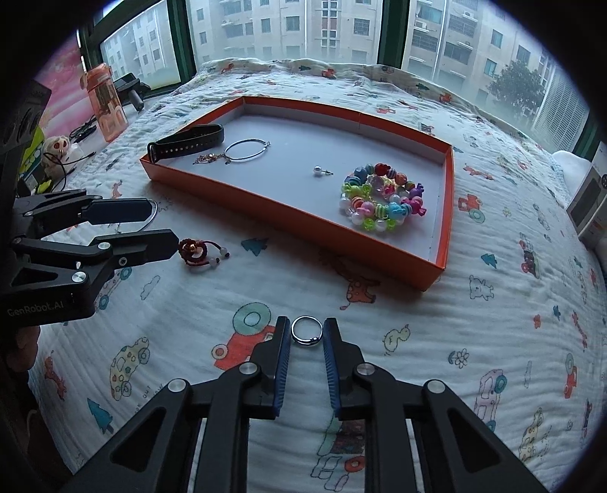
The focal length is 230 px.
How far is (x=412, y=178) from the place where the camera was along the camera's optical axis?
210 mm

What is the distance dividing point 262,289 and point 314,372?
61 millimetres

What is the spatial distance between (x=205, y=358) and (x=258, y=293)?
5.3 centimetres

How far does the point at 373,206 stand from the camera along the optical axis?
0.169 metres

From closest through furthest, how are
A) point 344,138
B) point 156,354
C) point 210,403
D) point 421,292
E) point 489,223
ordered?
point 210,403, point 156,354, point 421,292, point 489,223, point 344,138

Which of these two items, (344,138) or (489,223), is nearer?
(489,223)

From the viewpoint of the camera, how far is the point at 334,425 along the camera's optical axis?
3.94 inches

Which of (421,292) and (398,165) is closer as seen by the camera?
(421,292)

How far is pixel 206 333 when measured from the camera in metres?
0.129

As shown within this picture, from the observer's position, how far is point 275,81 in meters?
0.399

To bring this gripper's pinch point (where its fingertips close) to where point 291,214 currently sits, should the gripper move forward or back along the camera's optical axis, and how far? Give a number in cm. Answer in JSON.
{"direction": "forward", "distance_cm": 1.8}

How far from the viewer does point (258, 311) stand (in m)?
0.137

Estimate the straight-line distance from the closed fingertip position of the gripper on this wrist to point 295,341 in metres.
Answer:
0.010

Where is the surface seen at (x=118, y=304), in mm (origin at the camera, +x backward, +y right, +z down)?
(-136, -144, 32)

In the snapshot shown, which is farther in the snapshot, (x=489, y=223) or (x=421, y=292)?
(x=489, y=223)

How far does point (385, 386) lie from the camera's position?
0.067 m

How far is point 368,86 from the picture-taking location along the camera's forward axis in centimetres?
36.8

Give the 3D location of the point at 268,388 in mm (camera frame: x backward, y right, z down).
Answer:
(-71, -12, 43)

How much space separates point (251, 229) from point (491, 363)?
204 millimetres

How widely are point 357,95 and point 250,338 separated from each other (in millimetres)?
437

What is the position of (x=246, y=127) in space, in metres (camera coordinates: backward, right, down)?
(-0.271, -0.079, -0.182)

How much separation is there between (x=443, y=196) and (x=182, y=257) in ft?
0.735

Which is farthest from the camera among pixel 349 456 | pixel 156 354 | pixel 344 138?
pixel 344 138

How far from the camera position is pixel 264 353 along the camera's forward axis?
0.088m

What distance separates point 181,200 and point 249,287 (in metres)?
0.121

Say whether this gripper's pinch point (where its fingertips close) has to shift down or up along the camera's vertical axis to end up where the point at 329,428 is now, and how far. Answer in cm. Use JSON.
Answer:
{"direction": "down", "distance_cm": 5.1}

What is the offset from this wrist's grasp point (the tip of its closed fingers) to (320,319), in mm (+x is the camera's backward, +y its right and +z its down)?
(-6, 8, -3)
